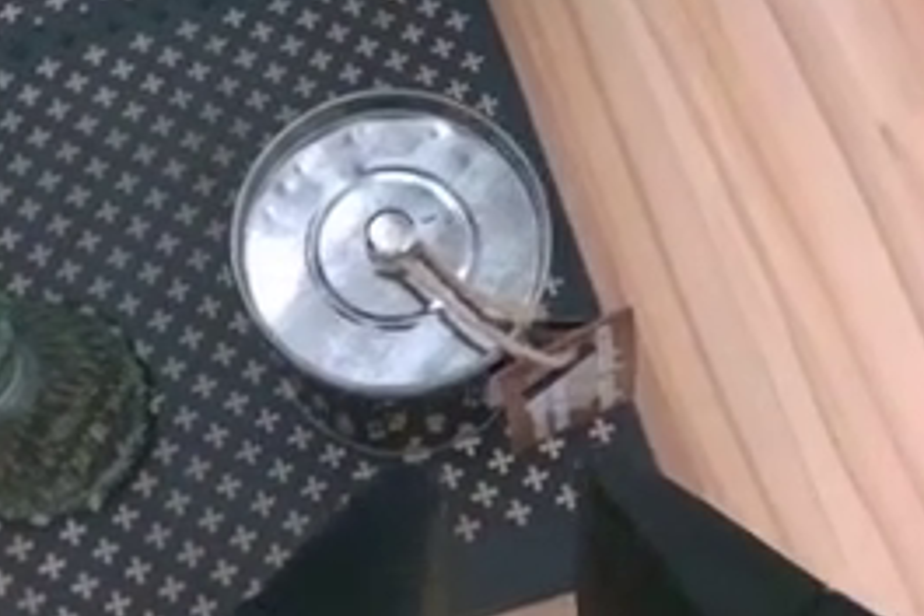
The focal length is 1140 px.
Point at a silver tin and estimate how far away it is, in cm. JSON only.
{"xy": [390, 166], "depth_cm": 27.5}
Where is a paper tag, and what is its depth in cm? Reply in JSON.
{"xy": [551, 400], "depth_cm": 27.2}
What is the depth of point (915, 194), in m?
0.509
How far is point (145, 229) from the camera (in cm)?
36.5
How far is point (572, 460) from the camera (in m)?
0.341
